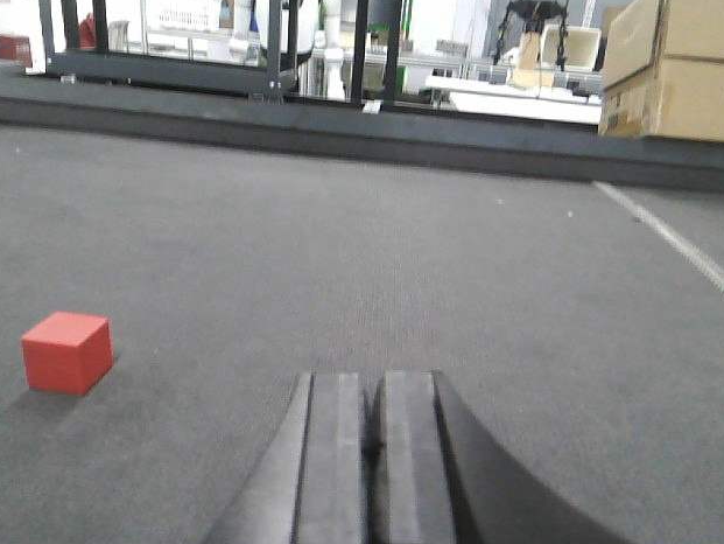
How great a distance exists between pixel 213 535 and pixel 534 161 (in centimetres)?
95.8

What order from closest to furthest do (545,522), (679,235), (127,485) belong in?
(545,522)
(127,485)
(679,235)

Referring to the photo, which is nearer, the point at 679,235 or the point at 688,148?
the point at 679,235

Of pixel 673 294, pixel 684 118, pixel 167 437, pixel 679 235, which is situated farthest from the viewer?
pixel 684 118

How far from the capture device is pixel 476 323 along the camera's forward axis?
0.48 m

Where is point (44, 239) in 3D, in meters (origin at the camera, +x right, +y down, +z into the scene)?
(-0.305, -0.031, 0.560)

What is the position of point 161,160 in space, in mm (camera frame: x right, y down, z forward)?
(-299, -167, 862)

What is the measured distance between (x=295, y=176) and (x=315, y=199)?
0.350 ft

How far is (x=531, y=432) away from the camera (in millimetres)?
355

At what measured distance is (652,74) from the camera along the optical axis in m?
0.92

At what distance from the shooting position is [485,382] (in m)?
0.40

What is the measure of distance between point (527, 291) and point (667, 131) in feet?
1.77

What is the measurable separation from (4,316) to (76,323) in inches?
4.18

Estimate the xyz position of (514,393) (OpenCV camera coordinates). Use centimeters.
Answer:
(10.3, 8.2, 39.1)

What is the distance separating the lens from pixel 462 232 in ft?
2.23

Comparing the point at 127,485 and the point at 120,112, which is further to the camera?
the point at 120,112

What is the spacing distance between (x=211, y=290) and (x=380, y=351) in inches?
6.44

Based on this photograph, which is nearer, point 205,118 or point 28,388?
point 28,388

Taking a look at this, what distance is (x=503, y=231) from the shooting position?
2.279 ft

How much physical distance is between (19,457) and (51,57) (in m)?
1.57

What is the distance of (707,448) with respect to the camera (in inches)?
13.96

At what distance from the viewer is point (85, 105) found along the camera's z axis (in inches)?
37.71

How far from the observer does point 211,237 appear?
603 millimetres
